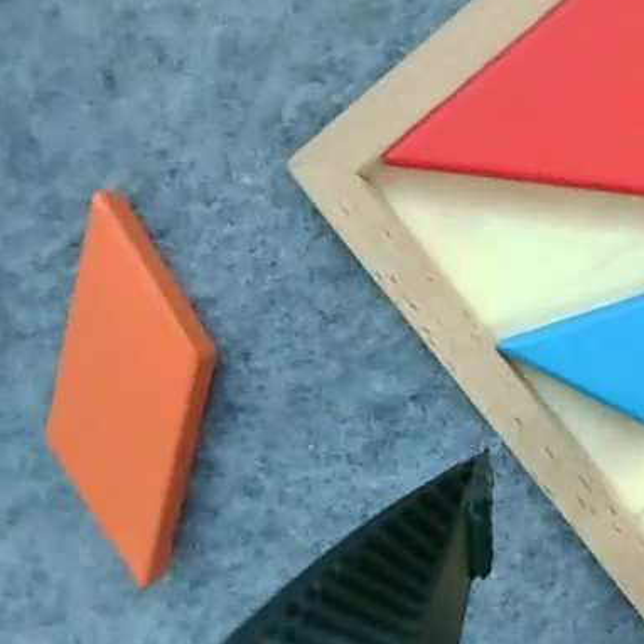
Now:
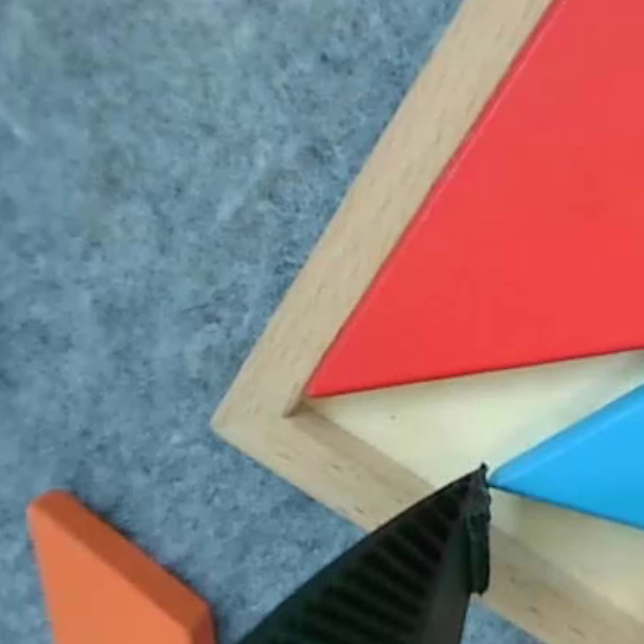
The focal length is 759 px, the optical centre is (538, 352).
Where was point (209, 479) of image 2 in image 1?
[260, 230]
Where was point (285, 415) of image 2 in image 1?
[359, 172]
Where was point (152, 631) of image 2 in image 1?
[161, 347]
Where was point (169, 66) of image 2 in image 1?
out of view
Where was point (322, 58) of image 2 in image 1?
out of view
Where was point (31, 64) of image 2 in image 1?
out of view
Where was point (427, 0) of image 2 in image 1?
out of view
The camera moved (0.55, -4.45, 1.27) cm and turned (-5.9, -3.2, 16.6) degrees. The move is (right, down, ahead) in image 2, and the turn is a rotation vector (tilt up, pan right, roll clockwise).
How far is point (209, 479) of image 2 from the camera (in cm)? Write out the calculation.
In image 1: (260, 230)
Lens distortion: small
Without the rotation = (260, 230) rotated by (5.9, 3.2, -16.6) degrees = (268, 232)
Parallax in y = 232 - 479 = -247 px
Pixels from centre = 232 - 352 = -120 px
Depth = (focal length * move down - pixels from centre * move ahead) / parallax = (759 * (-4.45) - (-120) * 1.27) / (-247) = (-3377.55 - (-152.4)) / (-247) = -3225.15 / (-247) = 13.1 cm
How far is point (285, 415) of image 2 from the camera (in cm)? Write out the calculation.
In image 1: (359, 172)
Lens distortion: small
Without the rotation = (359, 172) rotated by (5.9, 3.2, -16.6) degrees = (343, 145)
Parallax in y = 145 - 415 = -270 px
Pixels from centre = 145 - 352 = -207 px
Depth = (focal length * move down - pixels from centre * move ahead) / parallax = (759 * (-4.45) - (-207) * 1.27) / (-270) = (-3377.55 - (-262.89)) / (-270) = -3114.66 / (-270) = 11.5 cm
